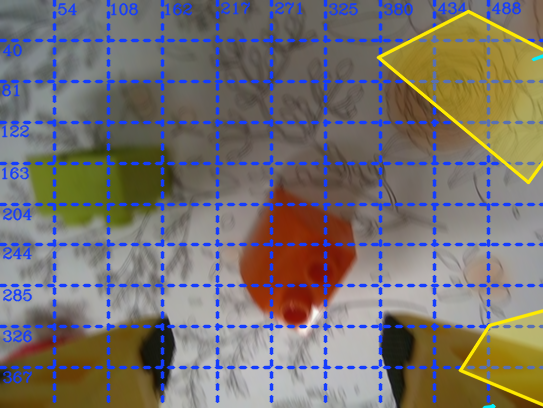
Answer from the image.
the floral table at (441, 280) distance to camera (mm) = 121
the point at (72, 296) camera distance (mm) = 152
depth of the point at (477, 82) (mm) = 103
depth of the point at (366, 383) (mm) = 138
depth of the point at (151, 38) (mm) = 116
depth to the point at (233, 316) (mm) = 140
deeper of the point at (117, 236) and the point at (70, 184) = point at (117, 236)
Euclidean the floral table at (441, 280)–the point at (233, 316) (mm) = 83
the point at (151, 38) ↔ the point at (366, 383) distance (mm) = 158
